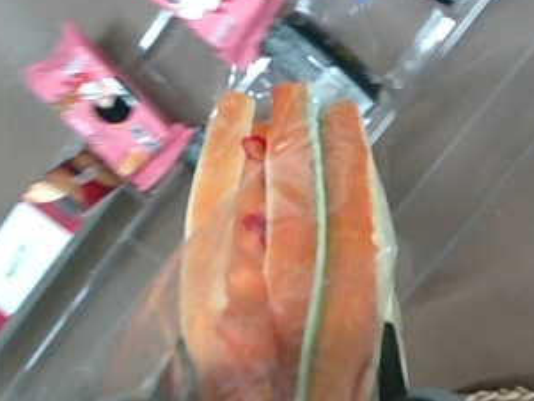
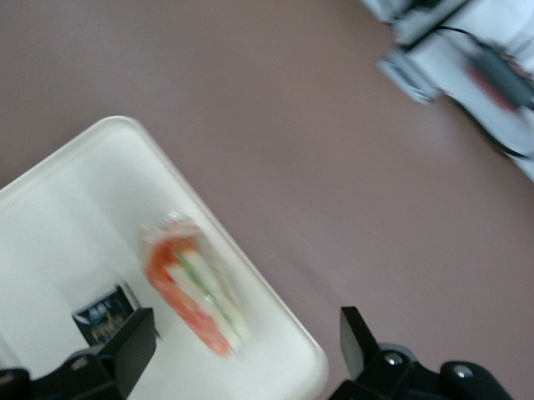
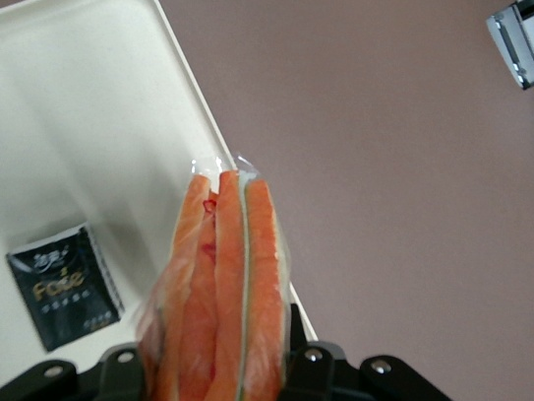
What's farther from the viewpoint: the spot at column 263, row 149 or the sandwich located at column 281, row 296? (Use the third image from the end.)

spot at column 263, row 149

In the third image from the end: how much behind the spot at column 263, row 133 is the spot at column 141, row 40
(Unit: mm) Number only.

360

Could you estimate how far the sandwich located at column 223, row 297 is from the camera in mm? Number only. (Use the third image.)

120

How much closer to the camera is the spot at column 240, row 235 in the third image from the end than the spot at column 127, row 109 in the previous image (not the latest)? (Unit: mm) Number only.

234

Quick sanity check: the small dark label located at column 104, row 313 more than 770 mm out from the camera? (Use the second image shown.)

nope

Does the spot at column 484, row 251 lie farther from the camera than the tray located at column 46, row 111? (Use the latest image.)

yep

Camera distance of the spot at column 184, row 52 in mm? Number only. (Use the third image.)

298

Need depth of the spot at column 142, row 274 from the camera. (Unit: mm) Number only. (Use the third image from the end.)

575

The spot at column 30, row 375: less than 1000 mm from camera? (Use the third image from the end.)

yep

